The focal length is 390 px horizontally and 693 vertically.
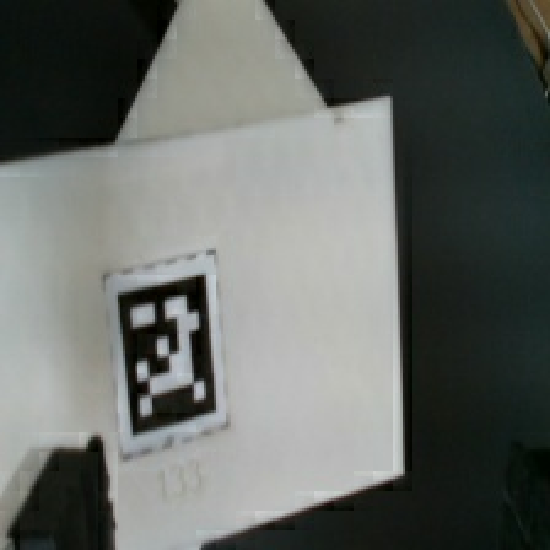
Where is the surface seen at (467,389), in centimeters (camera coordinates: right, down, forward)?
(13.1, 4.6, 27.0)

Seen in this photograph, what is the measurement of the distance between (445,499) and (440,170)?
0.422 ft

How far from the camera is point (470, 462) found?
27.5cm

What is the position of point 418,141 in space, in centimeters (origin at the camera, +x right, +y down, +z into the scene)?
(8.9, -4.7, 24.9)

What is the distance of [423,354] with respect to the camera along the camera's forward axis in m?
0.262

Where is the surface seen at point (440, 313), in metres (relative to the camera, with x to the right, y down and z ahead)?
(0.109, 0.016, 0.262)

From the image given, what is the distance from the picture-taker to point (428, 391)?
0.264 m

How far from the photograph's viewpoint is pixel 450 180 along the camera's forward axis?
0.256 m

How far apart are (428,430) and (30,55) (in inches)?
10.46

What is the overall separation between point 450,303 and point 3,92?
26.8 cm

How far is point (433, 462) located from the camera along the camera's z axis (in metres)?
0.269

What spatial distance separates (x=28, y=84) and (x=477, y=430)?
0.299 meters

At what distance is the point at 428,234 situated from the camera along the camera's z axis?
0.839ft

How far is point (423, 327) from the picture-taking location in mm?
261

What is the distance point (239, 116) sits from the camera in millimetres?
119

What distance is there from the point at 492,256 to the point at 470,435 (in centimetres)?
7.2

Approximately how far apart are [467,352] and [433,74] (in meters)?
0.108

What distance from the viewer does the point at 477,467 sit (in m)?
0.276
